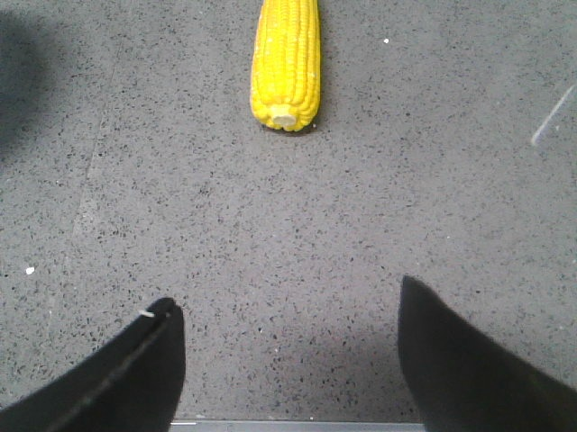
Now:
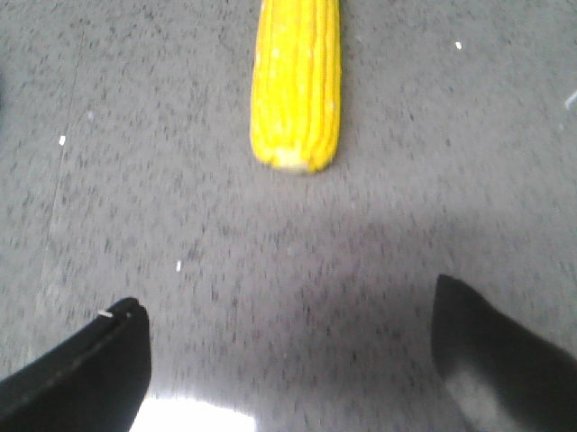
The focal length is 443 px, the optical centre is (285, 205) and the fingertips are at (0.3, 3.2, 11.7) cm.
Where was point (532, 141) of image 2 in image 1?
[475, 112]
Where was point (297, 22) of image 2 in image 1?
[287, 20]
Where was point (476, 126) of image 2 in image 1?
[430, 102]
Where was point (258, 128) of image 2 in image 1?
[256, 90]
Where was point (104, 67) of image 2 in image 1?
[136, 65]
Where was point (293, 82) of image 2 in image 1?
[282, 58]
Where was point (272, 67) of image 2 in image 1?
[267, 49]
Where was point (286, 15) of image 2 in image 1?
[278, 16]
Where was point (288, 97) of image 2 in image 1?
[278, 68]
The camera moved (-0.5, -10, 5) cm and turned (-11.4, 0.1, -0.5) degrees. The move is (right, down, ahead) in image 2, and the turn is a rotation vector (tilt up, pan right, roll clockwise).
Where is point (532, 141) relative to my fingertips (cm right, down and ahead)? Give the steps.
Match in image 1: (475, 112)
Lens distortion: small
With the camera's turn undone = (475, 112) rotated by (11.4, -0.1, 0.5) degrees = (488, 17)
Shift in y = 17 − 141 = -124 px
Pixels from centre = 17 − 205 = -188 px
Depth = (focal length × move down − pixels from centre × move ahead) ÷ shift = (443 × (-10) − (-188) × 5) ÷ (-124) = (-4430 − (-940)) ÷ (-124) = -3490 ÷ (-124) = 28.1 cm
Right of the camera ≈ 15.5 cm
Down from the camera ≈ -4.0 cm
Offset = (right, down, depth) − fingertips = (15.5, -4.0, 28.1) − (0.3, 3.2, 11.7) = (15.2, -7.2, 16.4) cm
Between the fingers? no
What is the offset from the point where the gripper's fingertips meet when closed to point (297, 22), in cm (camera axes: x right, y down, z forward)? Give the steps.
Match in image 1: (287, 20)
Lens distortion: small
With the camera's turn undone = (287, 20) rotated by (11.4, -0.1, 0.5) degrees = (289, -95)
Shift in y = -95 − 22 = -117 px
Pixels from centre = -95 − 205 = -300 px
Depth = (focal length × move down − pixels from centre × move ahead) ÷ shift = (443 × (-10) − (-300) × 5) ÷ (-117) = (-4430 − (-1500)) ÷ (-117) = -2930 ÷ (-117) = 25.0 cm
Right of the camera = (x − centre x) × depth ÷ focal length = (297 − 285) × 25.0 ÷ 443 = 0.7 cm
Down from the camera = (y − centre y) × depth ÷ focal length = (22 − 205) × 25.0 ÷ 443 = -10.3 cm
Offset = (right, down, depth) − fingertips = (0.7, -10.3, 25.0) − (0.3, 3.2, 11.7) = (0.4, -13.5, 13.3) cm
Between the fingers? no
